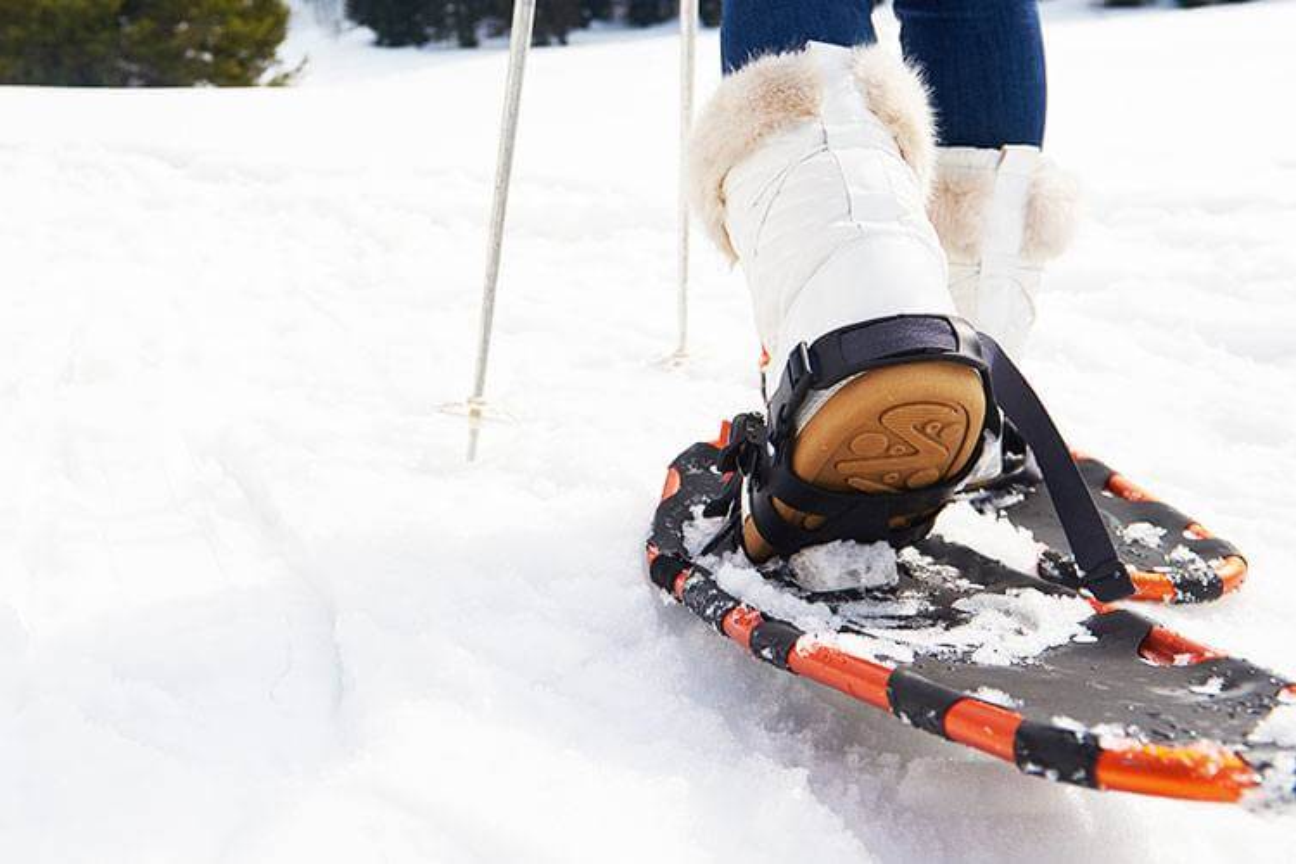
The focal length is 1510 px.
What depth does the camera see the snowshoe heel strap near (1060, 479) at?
78.5cm.
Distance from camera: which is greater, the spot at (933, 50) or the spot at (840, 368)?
The spot at (933, 50).
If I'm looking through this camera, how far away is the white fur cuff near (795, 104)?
87.1cm.
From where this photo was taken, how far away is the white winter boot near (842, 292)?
79.7cm.
